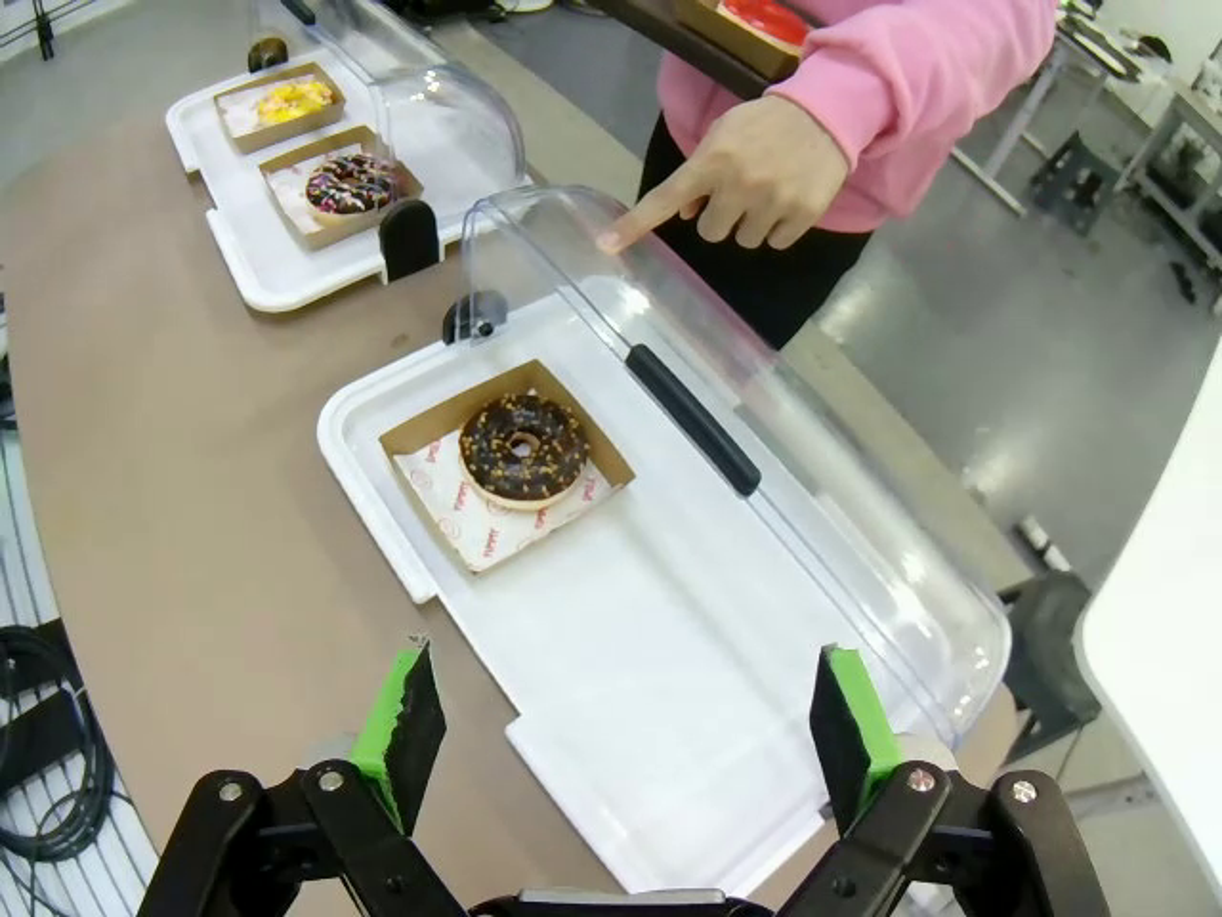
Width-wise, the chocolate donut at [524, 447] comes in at 0.091m.
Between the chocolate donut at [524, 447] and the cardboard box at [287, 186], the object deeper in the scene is the cardboard box.
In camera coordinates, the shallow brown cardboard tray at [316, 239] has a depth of 0.576m.
